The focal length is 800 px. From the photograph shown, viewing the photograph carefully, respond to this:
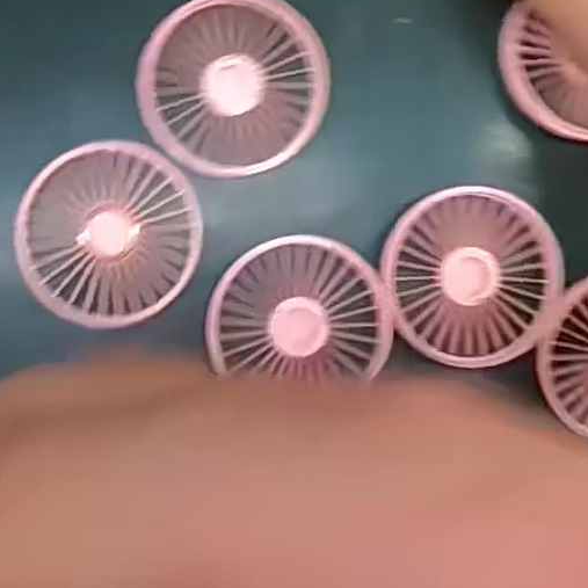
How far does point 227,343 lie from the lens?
1.320 ft

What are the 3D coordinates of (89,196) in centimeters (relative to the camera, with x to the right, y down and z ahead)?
(-9.9, -4.7, 37.5)

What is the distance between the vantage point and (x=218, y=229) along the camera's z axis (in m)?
0.395

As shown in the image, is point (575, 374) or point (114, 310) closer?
point (114, 310)

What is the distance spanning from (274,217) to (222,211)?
0.027 m

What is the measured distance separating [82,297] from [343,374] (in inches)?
5.40

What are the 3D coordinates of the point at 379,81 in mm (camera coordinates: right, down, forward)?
(43, -107, 403)

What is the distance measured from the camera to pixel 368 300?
40.9 cm

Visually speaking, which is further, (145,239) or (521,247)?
(521,247)

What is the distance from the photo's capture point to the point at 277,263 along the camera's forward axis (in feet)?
1.317

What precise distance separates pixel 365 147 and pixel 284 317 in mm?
95

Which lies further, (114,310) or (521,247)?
(521,247)

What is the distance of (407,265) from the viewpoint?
0.409 meters

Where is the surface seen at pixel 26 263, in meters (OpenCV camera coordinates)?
(-0.130, -0.014, 0.375)

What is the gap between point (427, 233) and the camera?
1.353 feet

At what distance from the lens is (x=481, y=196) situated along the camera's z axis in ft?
1.369

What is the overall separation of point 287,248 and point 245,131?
0.062 m

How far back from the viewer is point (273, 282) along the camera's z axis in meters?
0.402

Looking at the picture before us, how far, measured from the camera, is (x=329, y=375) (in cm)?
41.4

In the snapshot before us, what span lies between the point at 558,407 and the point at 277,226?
16.9cm

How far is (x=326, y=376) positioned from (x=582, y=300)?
135 mm
